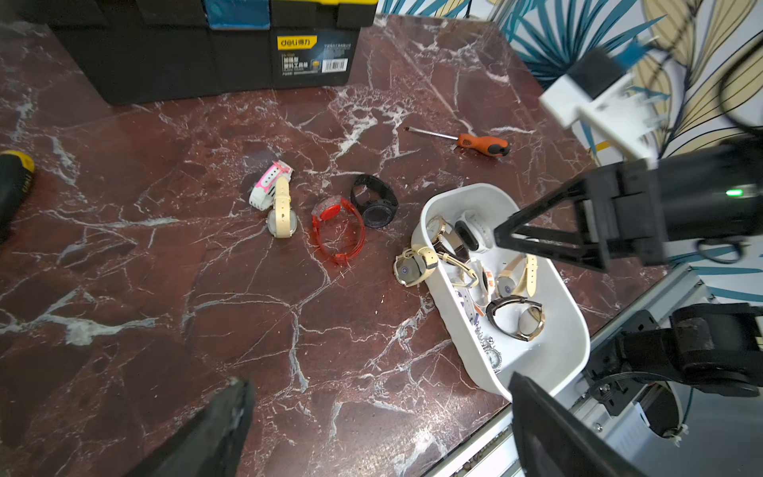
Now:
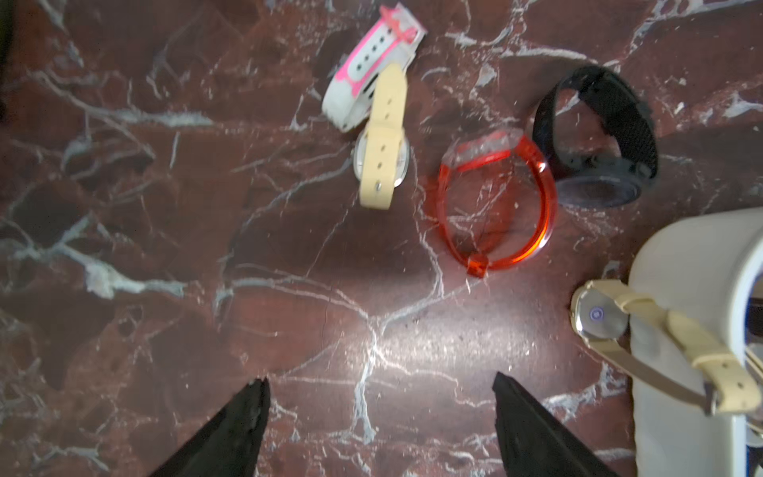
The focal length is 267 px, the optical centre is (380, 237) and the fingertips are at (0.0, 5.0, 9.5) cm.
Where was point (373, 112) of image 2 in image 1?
[276, 192]
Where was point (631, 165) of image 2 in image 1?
[383, 200]
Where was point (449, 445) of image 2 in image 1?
[356, 372]
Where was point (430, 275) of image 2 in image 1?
[321, 274]
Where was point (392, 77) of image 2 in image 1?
[282, 180]
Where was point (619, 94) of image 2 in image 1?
[378, 182]
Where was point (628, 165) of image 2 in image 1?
[382, 200]
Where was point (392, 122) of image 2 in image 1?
[284, 194]
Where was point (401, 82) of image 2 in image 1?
[286, 183]
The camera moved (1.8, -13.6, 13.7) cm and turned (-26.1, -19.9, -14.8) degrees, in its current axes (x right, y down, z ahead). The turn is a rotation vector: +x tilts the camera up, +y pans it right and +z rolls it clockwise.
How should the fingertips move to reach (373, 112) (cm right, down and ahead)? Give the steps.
In image 1: (276, 192)
Lens distortion: small
Corrected for the turn = (276, 192) rotated by (26.1, 19.9, 14.8) degrees = (397, 36)
Disparity in y = 36 - 112 = -76 px
Pixels from centre = 36 - 237 = -201 px
Depth = (focal length * move down - pixels from centre * move ahead) / disparity = (267 * (-13.6) - (-201) * 13.7) / (-76) = (-3631.2 - (-2753.7)) / (-76) = -877.5 / (-76) = 11.5 cm
Right of the camera ≈ -0.3 cm
Down from the camera ≈ -5.1 cm
Offset = (right, down, depth) - fingertips = (-0.3, -5.1, 11.5) - (0.0, 5.0, 9.5) = (-0.3, -10.1, 2.0) cm
Between the fingers? no
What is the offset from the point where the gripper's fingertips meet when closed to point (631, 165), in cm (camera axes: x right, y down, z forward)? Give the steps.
In image 1: (383, 200)
Lens distortion: small
Corrected for the turn = (383, 200) rotated by (26.1, 19.9, 14.8) degrees = (523, 65)
Disparity in x = 523 - 631 = -108 px
Pixels from centre = 523 - 380 = 143 px
Depth = (focal length * move right - pixels from centre * move ahead) / disparity = (267 * 1.8 - 143 * 13.7) / (-108) = (480.6 - 1959.1) / (-108) = -1478.5 / (-108) = 13.7 cm
Right of the camera ≈ 12.9 cm
Down from the camera ≈ -3.5 cm
Offset = (right, down, depth) - fingertips = (12.9, -3.5, 13.7) - (0.0, 5.0, 9.5) = (12.9, -8.5, 4.2) cm
Between the fingers? no
